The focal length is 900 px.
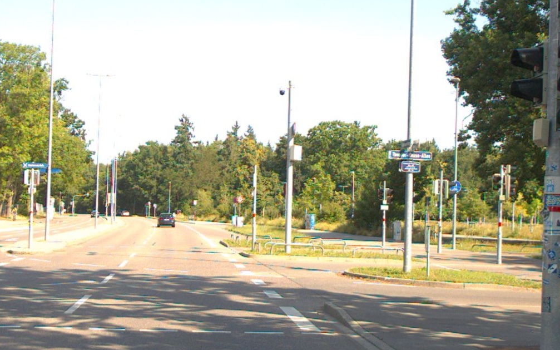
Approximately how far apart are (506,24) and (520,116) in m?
6.22

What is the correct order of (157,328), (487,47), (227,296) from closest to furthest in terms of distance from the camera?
(157,328) < (227,296) < (487,47)

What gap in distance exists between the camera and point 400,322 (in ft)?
42.0

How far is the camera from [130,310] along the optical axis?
14.0 metres

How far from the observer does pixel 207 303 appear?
15.3 m

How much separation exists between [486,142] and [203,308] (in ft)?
138

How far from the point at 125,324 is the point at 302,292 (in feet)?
21.4

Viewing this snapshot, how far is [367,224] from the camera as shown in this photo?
224 feet

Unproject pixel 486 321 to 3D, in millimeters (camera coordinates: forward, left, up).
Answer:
(13148, -2974, -2019)

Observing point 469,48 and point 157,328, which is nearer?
point 157,328

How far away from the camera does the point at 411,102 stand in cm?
2382

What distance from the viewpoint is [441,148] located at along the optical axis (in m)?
23.5

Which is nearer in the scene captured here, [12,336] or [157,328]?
[12,336]

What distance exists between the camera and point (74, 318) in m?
12.6

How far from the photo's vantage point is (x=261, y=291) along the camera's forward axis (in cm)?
1796

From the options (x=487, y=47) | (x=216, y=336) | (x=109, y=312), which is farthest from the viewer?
(x=487, y=47)

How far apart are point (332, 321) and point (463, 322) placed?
1861 mm

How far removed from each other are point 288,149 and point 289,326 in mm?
21063

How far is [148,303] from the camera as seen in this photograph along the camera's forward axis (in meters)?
15.0

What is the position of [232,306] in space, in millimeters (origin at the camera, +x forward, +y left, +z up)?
(14960, 797, -2093)

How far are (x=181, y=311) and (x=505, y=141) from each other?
40037 millimetres

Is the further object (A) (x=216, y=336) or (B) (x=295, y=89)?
(B) (x=295, y=89)

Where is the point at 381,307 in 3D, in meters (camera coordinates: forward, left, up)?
(14.38, -1.61, -2.02)
